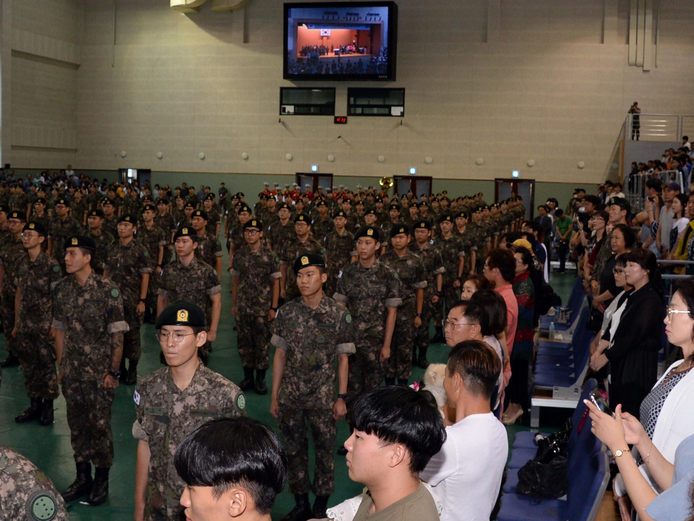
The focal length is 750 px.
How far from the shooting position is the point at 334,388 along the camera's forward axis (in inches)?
194

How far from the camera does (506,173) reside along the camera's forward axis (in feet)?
84.3

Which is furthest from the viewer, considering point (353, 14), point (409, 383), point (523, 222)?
point (353, 14)

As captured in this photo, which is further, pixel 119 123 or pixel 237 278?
pixel 119 123

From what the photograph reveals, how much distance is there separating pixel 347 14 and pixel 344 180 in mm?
5733

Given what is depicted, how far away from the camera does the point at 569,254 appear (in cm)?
1762

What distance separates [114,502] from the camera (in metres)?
5.12

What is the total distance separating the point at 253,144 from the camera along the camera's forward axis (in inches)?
1103

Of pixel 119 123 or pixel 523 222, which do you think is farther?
pixel 119 123

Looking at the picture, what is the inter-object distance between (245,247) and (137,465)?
4.84 metres

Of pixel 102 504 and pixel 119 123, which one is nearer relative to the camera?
pixel 102 504

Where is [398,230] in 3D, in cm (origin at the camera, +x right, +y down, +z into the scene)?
(56, -32, 819)

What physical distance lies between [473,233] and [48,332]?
7.32 meters

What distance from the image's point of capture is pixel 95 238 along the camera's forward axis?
458 inches

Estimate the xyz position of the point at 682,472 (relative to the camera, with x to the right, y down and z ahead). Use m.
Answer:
(1.06, 0.67, 2.31)

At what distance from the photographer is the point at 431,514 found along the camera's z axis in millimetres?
1970

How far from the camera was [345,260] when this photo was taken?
10.6m

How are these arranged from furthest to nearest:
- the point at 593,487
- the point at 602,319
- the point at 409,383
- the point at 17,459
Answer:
the point at 409,383 → the point at 602,319 → the point at 593,487 → the point at 17,459

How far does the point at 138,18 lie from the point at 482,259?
69.6 feet

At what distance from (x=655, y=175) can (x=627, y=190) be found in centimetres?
566

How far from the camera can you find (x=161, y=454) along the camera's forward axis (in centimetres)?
339

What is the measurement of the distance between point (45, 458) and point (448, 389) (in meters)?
4.11

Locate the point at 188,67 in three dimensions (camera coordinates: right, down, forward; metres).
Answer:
(-5.89, -7.22, 28.46)
